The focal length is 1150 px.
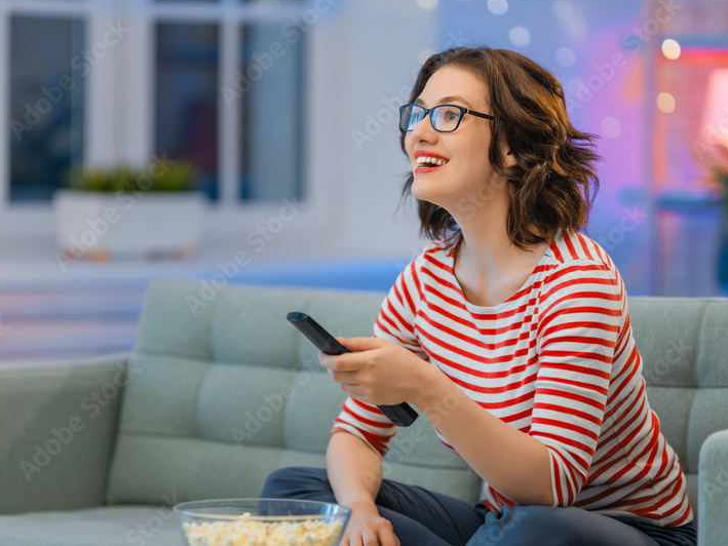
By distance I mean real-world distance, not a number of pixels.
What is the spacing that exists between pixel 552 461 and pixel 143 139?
2948 mm

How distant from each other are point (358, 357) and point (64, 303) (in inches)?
94.1

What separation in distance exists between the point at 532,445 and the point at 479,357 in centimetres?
19

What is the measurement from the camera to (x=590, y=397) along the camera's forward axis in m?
1.41

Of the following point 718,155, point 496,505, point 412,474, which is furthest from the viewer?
point 718,155

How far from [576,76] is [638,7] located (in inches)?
12.4

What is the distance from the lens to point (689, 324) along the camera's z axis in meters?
1.74

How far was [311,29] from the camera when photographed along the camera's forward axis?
4252mm

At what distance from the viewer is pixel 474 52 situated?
62.5 inches

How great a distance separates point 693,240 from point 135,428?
5.24ft

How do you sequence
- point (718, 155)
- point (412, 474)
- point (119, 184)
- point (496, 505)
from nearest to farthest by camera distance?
point (496, 505), point (412, 474), point (718, 155), point (119, 184)

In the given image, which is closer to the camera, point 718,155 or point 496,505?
point 496,505

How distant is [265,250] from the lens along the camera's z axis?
4.20 m

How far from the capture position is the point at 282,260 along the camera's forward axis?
3.94 meters

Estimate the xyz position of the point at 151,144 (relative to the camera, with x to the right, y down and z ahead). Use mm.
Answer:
(-763, -462, 4124)

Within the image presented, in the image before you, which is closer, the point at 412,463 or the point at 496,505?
the point at 496,505

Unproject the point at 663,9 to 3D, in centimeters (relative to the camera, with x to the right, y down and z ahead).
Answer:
(79, -69, 304)

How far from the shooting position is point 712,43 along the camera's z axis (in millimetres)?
2981

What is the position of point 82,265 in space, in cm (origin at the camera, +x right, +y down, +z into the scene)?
(-91, -2, 372)

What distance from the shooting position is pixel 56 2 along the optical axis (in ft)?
13.0

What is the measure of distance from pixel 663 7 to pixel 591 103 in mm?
375

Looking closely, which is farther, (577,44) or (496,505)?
(577,44)

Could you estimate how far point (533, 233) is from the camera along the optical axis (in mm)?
1533
